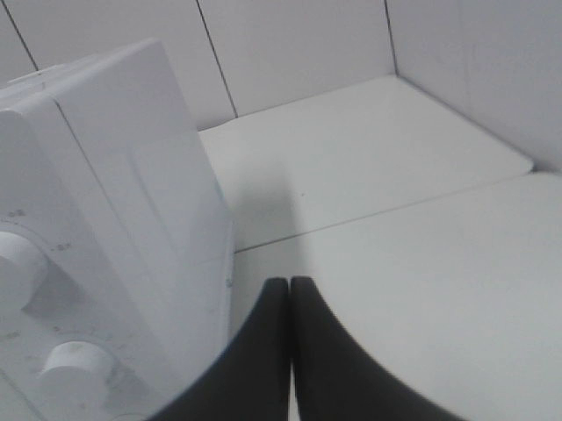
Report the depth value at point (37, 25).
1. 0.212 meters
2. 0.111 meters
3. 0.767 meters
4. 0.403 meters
3
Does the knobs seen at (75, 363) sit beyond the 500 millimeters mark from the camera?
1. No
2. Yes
1
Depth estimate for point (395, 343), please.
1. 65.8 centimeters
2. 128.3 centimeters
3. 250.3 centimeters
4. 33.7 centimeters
4
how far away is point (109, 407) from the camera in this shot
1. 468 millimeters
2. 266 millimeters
2
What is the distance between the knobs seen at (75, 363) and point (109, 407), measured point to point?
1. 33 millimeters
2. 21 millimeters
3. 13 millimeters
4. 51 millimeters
4
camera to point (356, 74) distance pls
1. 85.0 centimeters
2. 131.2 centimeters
1
